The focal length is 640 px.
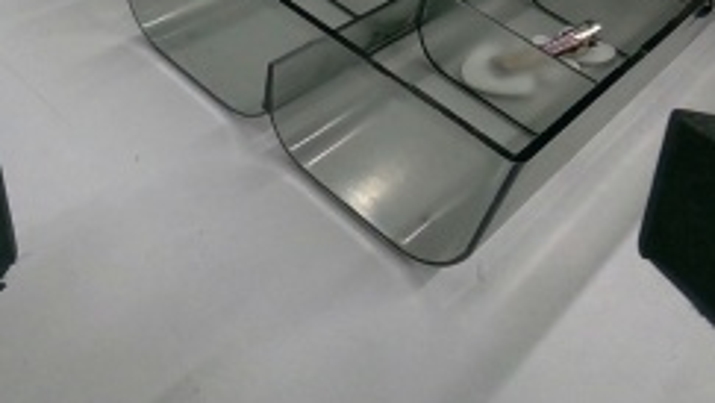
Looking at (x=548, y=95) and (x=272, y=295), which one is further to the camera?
(x=548, y=95)

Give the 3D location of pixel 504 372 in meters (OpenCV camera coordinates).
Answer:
(0.030, 0.035, 0.138)

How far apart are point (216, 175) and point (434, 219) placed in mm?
55

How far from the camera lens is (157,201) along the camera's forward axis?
146 millimetres

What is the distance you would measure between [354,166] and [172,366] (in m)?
0.06

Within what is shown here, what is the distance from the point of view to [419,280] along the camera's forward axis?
14.7 centimetres

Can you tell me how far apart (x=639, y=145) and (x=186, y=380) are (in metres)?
0.14

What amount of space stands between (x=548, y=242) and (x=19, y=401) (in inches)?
4.82

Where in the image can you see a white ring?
(498, 72)

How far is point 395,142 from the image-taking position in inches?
5.11

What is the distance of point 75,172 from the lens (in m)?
0.15

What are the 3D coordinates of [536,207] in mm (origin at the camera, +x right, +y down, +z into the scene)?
(45, 1, 169)

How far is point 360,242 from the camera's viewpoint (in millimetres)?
150

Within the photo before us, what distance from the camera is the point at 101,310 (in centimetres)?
12.6

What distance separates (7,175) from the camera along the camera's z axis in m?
0.14

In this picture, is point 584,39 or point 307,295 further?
point 584,39

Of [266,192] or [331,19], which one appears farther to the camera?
[331,19]

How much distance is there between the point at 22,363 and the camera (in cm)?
11.6
